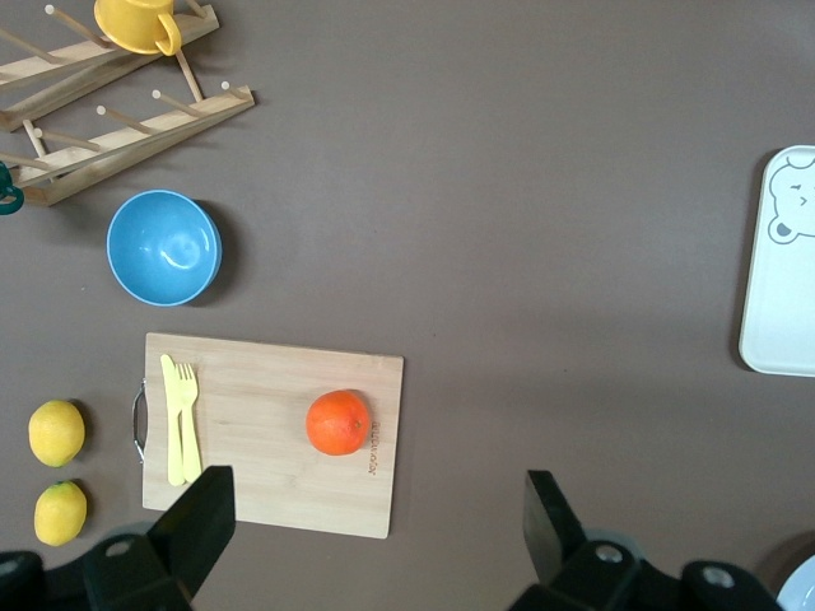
Q1. Which of the orange at x=338, y=420 or the blue bowl at x=162, y=238 could be photographed in full against the smaller backdrop?
A1. The orange.

Q2. Which would be easier to squeeze onto a nearly full shelf, the orange at x=338, y=420 or the blue bowl at x=162, y=238?
A2. The orange.

Q3. Should a person facing the camera turn right to look at the blue bowl at x=162, y=238?
A3. Yes.

